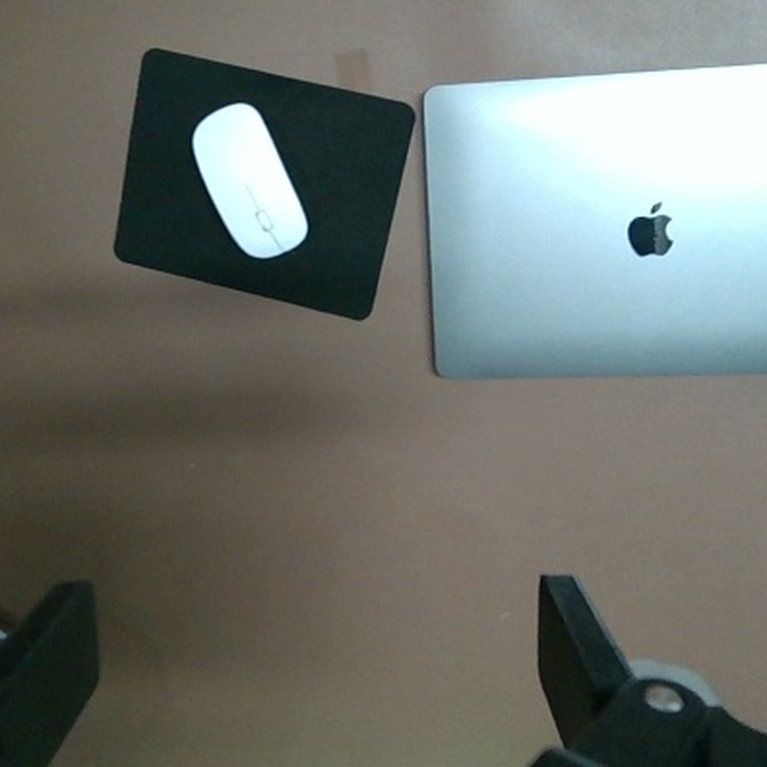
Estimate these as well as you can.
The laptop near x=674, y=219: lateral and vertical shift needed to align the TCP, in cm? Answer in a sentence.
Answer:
Move 22.1 cm right and 9.3 cm up to align with the laptop near x=674, y=219.
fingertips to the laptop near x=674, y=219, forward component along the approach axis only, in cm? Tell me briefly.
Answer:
The laptop near x=674, y=219: 36.1 cm.
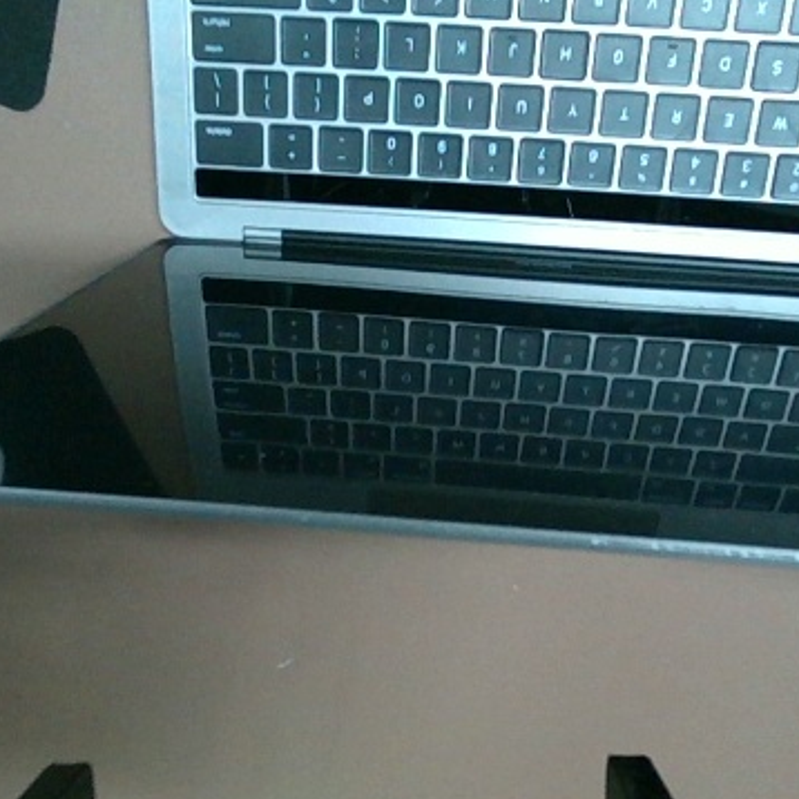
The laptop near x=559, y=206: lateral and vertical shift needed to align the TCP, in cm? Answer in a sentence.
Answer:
Move 6.7 cm right and 14.0 cm up to align with the laptop near x=559, y=206.
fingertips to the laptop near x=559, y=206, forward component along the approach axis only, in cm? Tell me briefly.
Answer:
The laptop near x=559, y=206: 17.5 cm.
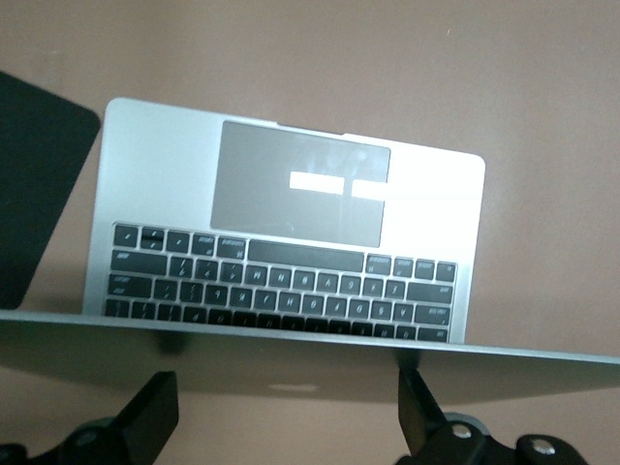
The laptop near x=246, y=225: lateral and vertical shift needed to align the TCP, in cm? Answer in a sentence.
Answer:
Move 4.1 cm left and 6.0 cm up to align with the laptop near x=246, y=225.
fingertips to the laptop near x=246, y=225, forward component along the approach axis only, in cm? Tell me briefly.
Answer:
The laptop near x=246, y=225: 13.0 cm.
